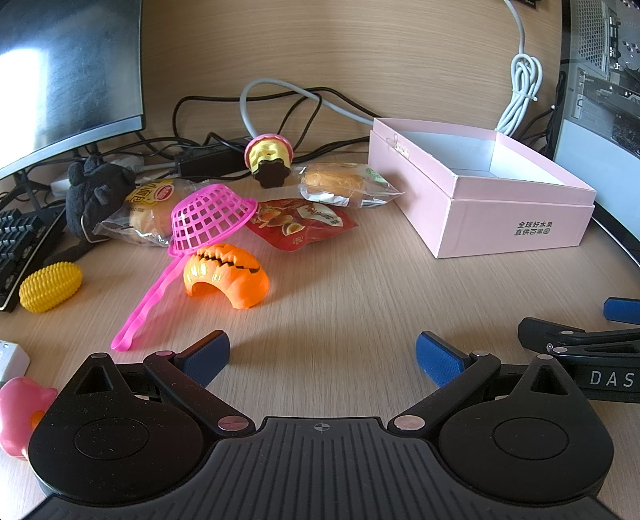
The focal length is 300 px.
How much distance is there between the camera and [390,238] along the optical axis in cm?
23.6

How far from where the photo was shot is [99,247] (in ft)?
0.766

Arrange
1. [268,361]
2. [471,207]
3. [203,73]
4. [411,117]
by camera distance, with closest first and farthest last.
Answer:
[268,361] → [471,207] → [203,73] → [411,117]

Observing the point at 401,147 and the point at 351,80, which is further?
the point at 351,80

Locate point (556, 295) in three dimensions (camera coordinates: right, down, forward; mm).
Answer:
(186, 26, 179)

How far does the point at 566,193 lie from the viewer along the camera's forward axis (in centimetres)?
18.9

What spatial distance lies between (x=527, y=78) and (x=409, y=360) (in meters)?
0.420

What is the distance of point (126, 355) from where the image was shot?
14.4 centimetres

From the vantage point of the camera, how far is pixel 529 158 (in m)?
0.291

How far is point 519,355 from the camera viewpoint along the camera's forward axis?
14.3 centimetres

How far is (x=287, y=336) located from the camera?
6.36 inches

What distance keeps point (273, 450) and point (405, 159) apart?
0.247 m

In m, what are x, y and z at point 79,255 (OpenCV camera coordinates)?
(-0.234, -0.008, 0.218)

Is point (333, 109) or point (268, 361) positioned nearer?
point (268, 361)

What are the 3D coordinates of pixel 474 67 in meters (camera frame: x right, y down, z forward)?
(0.227, -0.288, 0.324)

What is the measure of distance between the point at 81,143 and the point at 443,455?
396 millimetres

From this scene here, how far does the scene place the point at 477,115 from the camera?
1.220 ft

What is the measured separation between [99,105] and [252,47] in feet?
0.692

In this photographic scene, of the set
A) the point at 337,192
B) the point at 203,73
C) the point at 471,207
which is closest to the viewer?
the point at 471,207

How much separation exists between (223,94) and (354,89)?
0.596 ft

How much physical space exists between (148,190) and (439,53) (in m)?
0.405

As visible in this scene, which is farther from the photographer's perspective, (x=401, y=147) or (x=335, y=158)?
(x=335, y=158)

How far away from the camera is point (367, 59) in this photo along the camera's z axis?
0.330m
